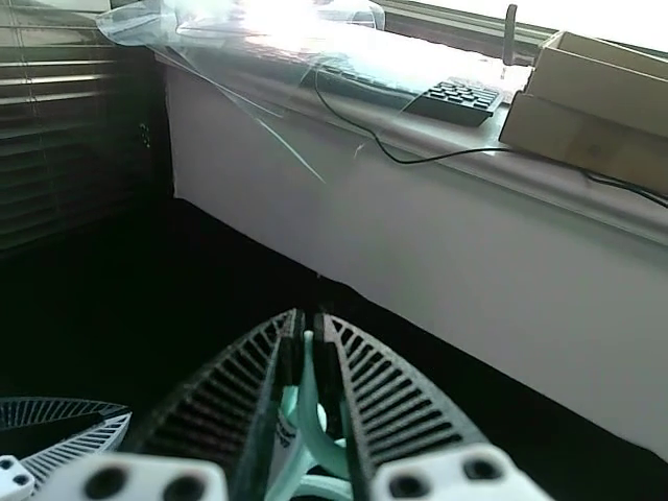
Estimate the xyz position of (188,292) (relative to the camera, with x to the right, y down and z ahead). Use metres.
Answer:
(-0.208, 0.073, 0.698)

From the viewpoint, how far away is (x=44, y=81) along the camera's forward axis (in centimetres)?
66.1

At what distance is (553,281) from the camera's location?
497mm

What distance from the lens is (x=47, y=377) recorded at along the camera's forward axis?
53.9 centimetres

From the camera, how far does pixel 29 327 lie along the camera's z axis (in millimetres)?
606

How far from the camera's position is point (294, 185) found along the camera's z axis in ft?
2.230

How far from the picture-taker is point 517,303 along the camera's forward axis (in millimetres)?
536

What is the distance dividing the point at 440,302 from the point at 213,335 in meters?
0.298

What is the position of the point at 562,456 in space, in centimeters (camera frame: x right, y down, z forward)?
(24.5, 22.5, 50.0)

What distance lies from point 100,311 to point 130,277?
8.6 cm

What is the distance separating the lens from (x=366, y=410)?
96mm

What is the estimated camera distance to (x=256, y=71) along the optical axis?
589mm

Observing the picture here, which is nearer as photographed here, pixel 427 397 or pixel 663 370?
pixel 427 397

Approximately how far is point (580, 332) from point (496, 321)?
0.091 metres

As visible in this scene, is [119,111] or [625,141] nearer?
[625,141]

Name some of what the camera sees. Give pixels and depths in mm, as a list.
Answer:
- cardboard box [595, 94]: 415 mm
- white ledge [480, 173]: 484 mm
- keyboard [459, 98]: 531 mm

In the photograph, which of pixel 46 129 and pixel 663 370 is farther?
pixel 46 129

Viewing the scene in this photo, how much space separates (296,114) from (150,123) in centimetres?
33.8
